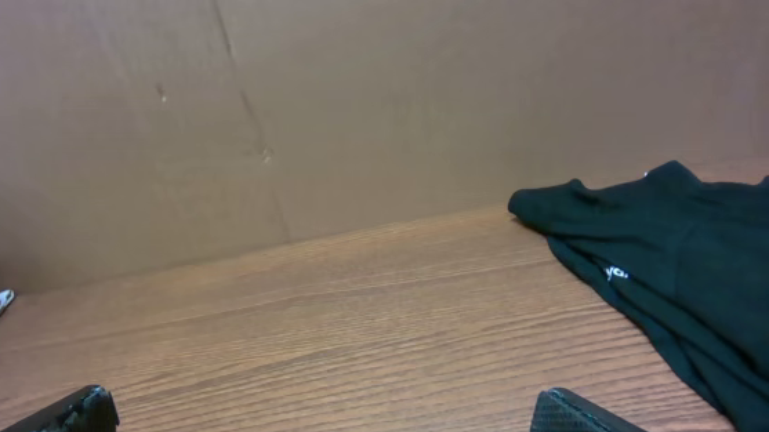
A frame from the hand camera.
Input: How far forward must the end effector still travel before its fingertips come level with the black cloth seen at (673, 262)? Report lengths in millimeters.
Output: ~260 mm
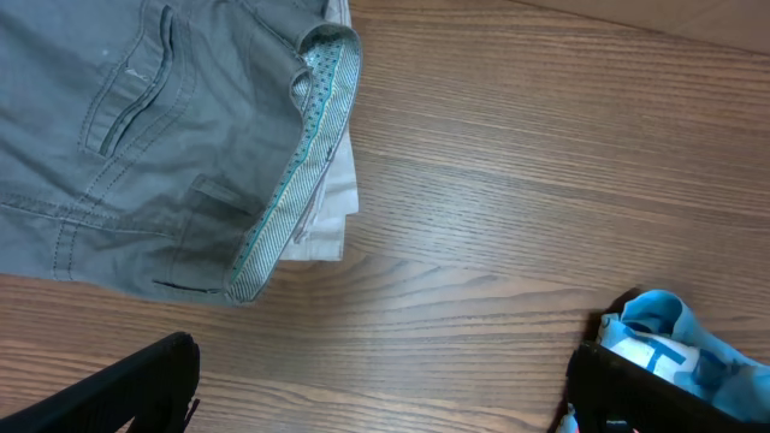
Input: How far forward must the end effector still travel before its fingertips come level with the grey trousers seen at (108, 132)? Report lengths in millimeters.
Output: ~175 mm
